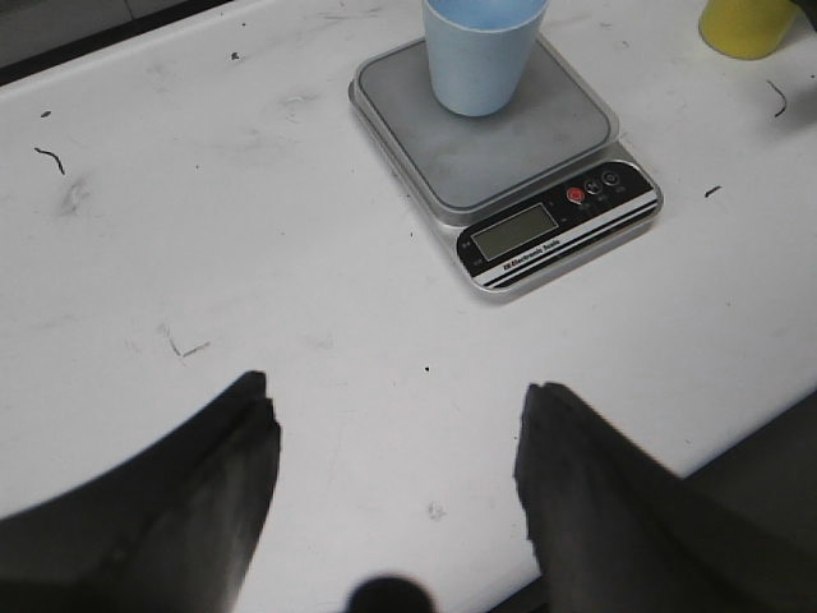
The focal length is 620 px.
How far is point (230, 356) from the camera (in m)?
0.385
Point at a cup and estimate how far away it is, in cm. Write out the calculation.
Pixel: (478, 38)
Opposite edges: (428, 58), (527, 58)
Apparent span = 527 - 428 = 99 px
Real span ≈ 6.1 cm
Depth = focal length × real span / apparent span = 620 × 6.1 / 99 = 38.2 cm
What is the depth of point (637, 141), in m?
0.463
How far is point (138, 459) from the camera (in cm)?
8.4
